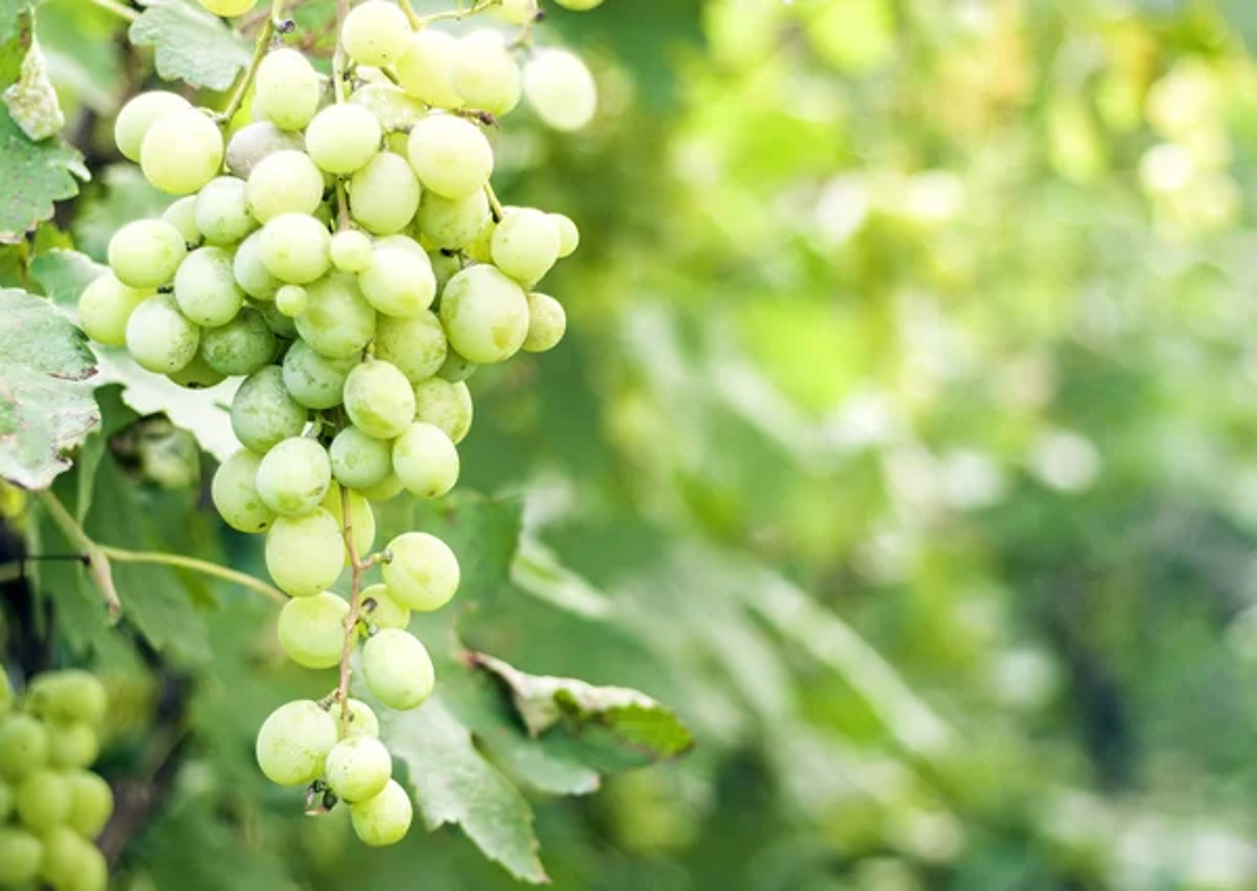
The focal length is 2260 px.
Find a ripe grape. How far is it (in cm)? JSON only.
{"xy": [422, 571], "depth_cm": 48.9}
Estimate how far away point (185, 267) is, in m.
0.479
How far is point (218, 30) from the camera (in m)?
0.546
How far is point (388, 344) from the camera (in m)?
0.482
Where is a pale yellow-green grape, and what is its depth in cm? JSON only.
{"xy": [484, 315], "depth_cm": 48.1}
